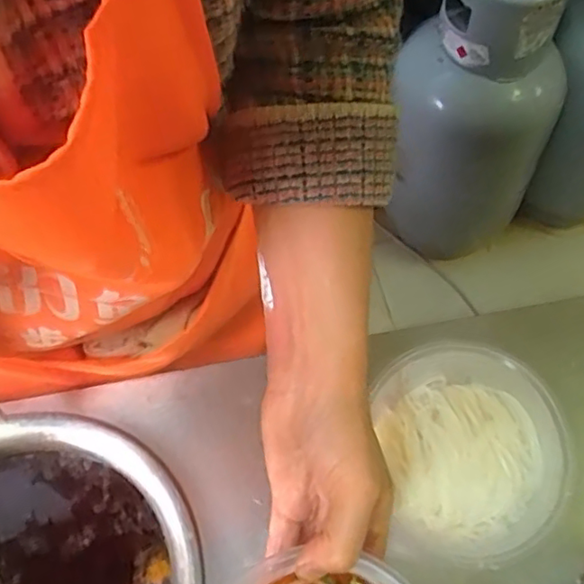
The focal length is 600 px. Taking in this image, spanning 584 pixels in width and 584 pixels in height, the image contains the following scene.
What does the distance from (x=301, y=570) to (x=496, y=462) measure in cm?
15.8

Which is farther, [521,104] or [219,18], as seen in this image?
[521,104]

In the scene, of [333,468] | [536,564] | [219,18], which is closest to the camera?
[219,18]

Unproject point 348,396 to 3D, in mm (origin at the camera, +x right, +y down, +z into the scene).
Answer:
(31, 55, 321)

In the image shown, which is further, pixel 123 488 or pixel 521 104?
pixel 521 104

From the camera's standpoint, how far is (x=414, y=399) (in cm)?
43.1

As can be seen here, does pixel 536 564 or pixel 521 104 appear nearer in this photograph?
pixel 536 564

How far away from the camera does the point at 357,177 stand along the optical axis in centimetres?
31.8

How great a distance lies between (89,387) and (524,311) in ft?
1.184

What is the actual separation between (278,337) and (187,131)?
0.392 ft

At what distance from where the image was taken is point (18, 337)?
38.9 cm

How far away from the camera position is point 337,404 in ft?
1.046

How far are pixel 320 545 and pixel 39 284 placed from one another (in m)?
0.206

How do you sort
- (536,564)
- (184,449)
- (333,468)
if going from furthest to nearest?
(184,449)
(536,564)
(333,468)

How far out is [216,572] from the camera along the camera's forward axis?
1.440 feet

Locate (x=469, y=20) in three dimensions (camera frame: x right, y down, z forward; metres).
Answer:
(0.289, -0.442, 0.927)

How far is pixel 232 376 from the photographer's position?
1.645ft

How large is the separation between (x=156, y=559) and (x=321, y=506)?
172 millimetres

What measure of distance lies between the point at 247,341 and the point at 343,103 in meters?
0.384

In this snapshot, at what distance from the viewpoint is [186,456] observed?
48.3cm

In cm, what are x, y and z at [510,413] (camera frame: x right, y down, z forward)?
(15.8, 8.7, 42.2)

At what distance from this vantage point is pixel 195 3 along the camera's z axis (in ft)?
0.766

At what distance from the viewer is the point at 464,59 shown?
0.965 m
